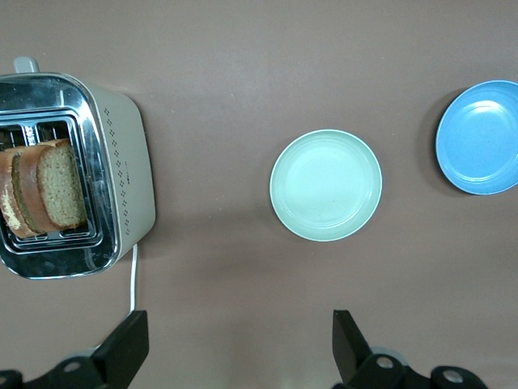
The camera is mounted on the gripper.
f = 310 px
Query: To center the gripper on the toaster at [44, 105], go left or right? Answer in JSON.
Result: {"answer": "left"}
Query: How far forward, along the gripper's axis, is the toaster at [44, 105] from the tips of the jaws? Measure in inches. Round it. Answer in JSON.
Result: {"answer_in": 8}
